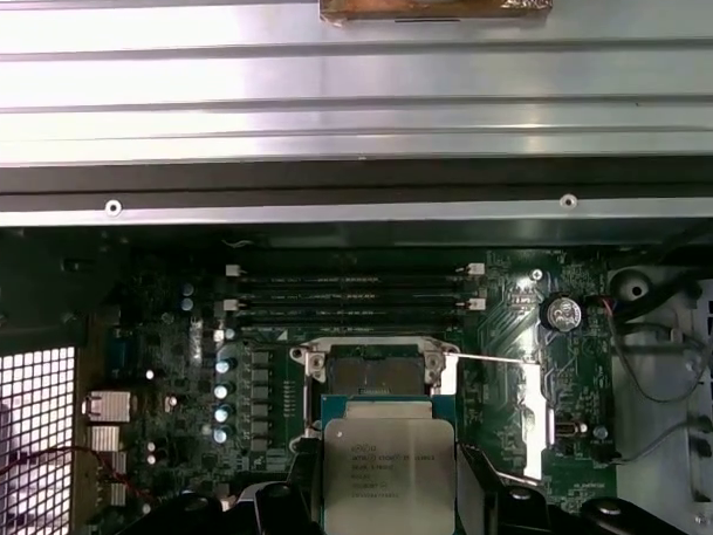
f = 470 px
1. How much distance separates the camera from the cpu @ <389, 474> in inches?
5.9 inches.
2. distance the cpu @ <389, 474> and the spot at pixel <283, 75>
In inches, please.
10.6 inches.
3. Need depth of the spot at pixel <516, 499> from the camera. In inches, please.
4.2 inches.
